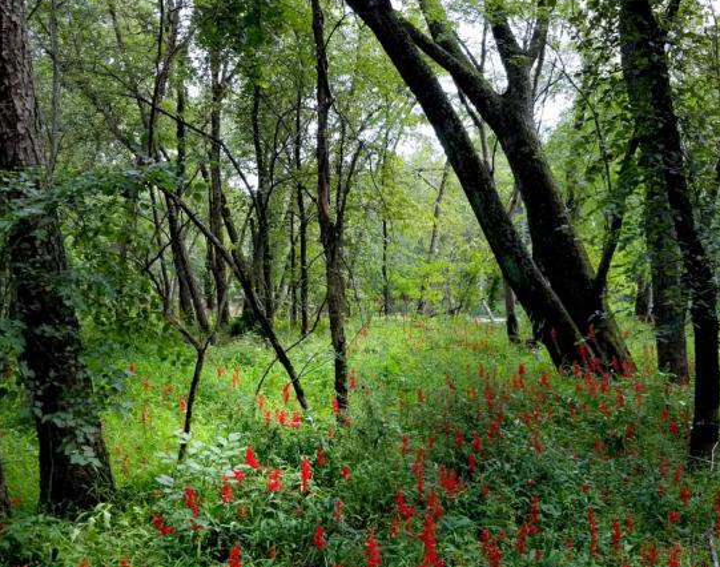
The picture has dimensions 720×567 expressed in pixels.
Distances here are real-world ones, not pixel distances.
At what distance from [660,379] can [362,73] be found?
7.04 meters

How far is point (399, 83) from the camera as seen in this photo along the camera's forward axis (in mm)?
11334

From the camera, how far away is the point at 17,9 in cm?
403

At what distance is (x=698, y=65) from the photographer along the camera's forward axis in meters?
4.81

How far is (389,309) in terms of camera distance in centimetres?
2151

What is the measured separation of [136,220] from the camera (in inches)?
160

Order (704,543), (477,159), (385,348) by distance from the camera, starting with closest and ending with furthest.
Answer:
(704,543) → (477,159) → (385,348)

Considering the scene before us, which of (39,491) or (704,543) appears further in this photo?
(39,491)

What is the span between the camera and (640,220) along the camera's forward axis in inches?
210

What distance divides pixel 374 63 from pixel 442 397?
22.5 feet

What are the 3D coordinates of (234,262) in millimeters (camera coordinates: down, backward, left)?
(-185, -5231, 1125)

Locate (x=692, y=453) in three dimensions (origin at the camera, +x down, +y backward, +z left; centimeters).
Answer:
(150, -528, -294)

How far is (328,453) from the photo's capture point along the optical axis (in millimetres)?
4878

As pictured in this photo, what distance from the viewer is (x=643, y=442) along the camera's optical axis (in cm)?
550

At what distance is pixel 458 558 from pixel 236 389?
4.05m

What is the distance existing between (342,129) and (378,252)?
4.10 meters

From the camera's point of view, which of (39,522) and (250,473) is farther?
(250,473)

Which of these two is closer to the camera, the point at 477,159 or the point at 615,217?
the point at 615,217

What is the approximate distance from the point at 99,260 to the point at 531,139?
603 cm

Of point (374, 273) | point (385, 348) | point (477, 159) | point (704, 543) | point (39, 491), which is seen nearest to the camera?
point (704, 543)

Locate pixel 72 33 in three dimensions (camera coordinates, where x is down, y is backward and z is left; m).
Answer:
(-4.55, -10.52, 5.24)

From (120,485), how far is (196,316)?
8097mm

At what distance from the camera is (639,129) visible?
465 centimetres
